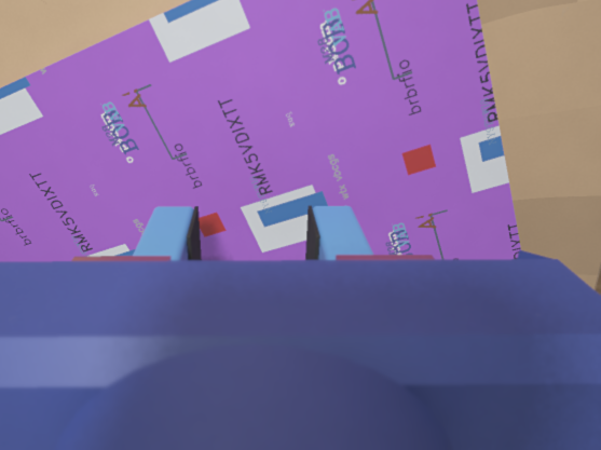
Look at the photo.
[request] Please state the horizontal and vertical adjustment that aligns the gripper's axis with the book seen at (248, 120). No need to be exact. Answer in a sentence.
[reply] Shift 1 mm to the left and 36 mm up.
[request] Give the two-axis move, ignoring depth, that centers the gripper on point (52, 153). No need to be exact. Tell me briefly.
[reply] 73 mm to the left and 22 mm up, roughly.
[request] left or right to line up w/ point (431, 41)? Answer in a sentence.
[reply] That's right.
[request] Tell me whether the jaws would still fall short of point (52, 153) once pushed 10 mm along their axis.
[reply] Yes.
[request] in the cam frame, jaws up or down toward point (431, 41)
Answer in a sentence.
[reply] I'd say up.
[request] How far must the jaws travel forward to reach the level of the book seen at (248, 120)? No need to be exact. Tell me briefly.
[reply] 14 mm ahead.
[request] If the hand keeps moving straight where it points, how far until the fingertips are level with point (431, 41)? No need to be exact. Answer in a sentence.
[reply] Point (431, 41) is 6 mm ahead.
